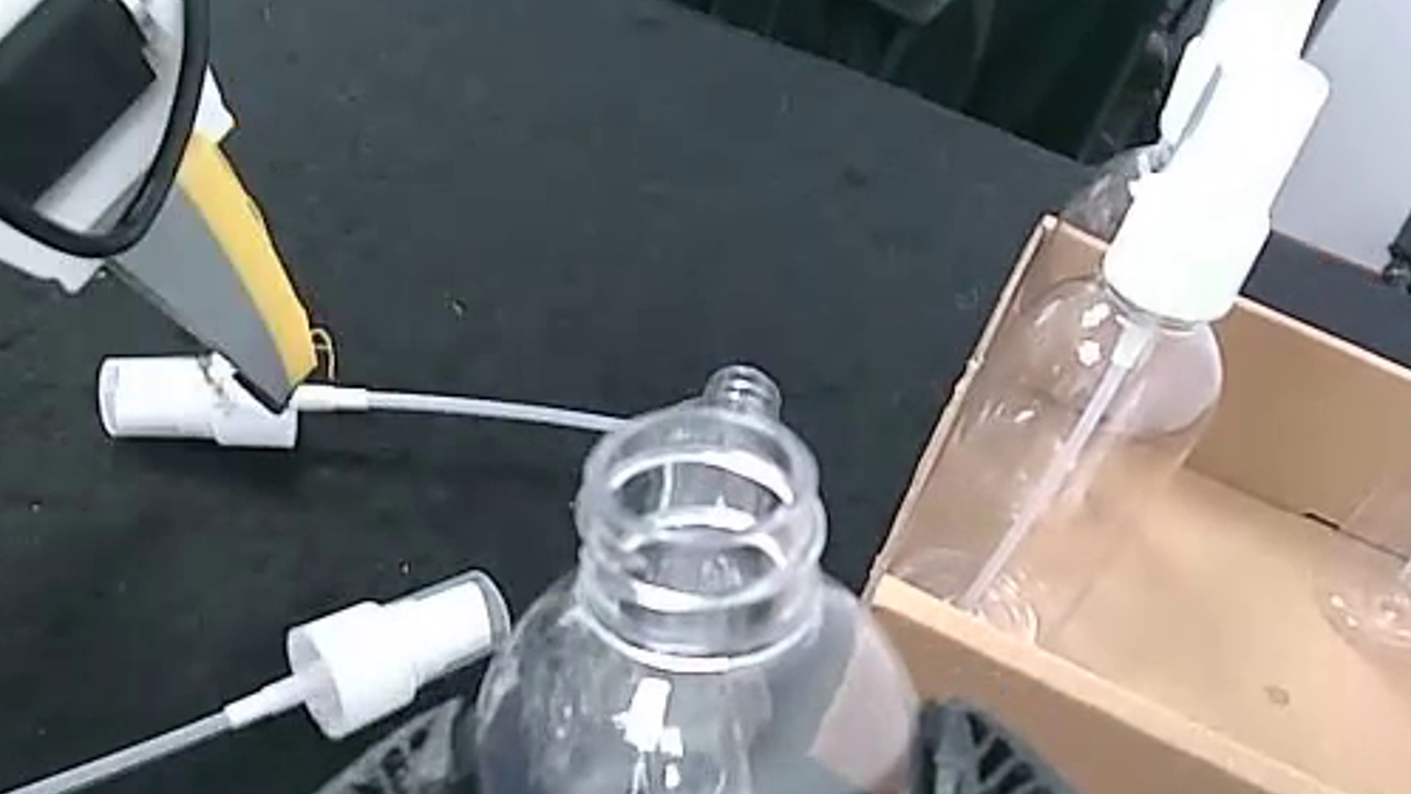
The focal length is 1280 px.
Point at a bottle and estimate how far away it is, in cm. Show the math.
Location: (1095, 387)
Edge pixels: (1050, 292), (1219, 380)
Size in the image = √((1219 - 1050)² + (380 - 292)²) = 191 px
Real size ≈ 3.6 cm
Distance = focal length × real size / size in the image = 1280 × 3.6 / 191 = 24.1 cm
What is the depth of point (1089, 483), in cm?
26.3
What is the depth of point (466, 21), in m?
0.452
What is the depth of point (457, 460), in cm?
32.7
